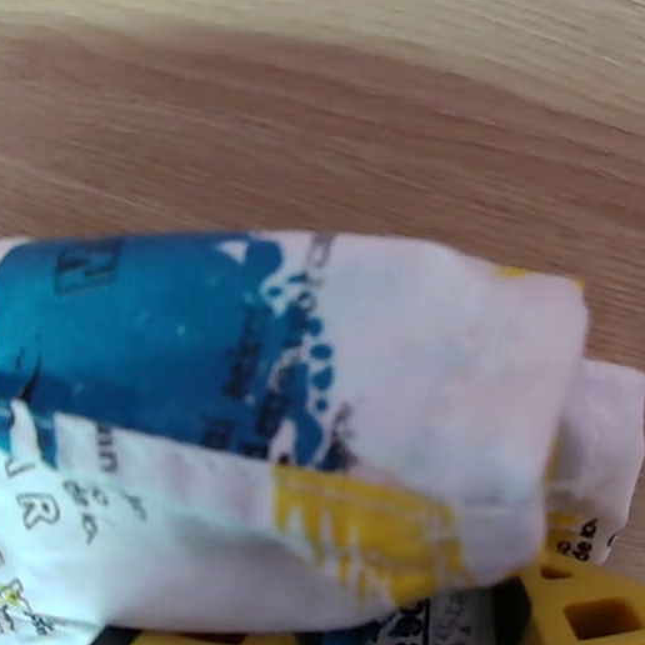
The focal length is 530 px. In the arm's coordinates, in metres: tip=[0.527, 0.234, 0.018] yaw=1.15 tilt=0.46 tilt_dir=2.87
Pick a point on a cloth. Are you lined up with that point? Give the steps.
Cloth: pixel (260, 416)
Going straight down, the gripper lands at: (415, 571)
Error right in the image: about -0.015 m
Error up in the image: about 0.038 m
Image right, in the arm's axes = (cos(yaw), sin(yaw)) = (cos(1.15), sin(1.15)) = (0.408, 0.913)
Image up, in the arm's axes = (-sin(yaw), cos(yaw)) = (-0.913, 0.408)
Move = error right * image right + error up * image up = -0.015 * (0.408, 0.913) + 0.038 * (-0.913, 0.408) = (-0.041, 0.002) m
Target = tip + move = (0.527, 0.234) + (-0.041, 0.002) = (0.486, 0.236) m
Length of the move = sqrt((-0.041)^2 + 0.002^2) = 0.041 m
Lined up (within 0.02 m)? 0.041 >= 0.02, so no
